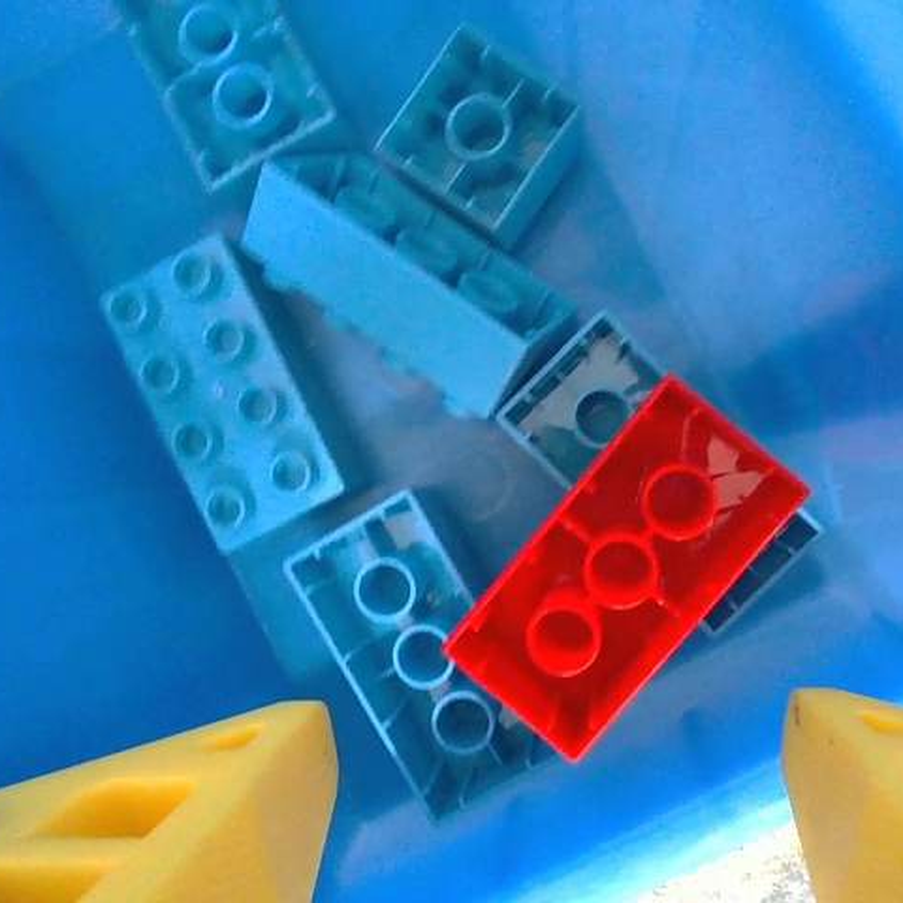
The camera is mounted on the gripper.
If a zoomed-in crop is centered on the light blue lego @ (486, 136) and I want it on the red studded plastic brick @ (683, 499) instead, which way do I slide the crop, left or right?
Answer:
right
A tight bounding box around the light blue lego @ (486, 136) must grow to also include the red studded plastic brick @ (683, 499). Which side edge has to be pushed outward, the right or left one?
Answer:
right
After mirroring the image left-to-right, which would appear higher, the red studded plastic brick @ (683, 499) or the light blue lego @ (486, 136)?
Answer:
the light blue lego
